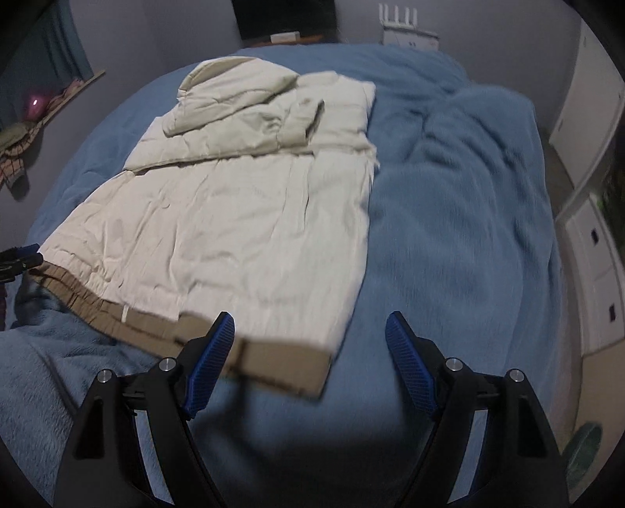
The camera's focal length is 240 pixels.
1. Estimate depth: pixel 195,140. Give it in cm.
39.5 cm
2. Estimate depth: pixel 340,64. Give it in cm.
55.9 cm
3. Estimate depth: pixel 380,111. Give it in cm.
41.3 cm
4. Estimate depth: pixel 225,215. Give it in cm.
27.9 cm
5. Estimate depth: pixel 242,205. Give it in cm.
28.9 cm
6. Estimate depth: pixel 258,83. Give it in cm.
41.2 cm
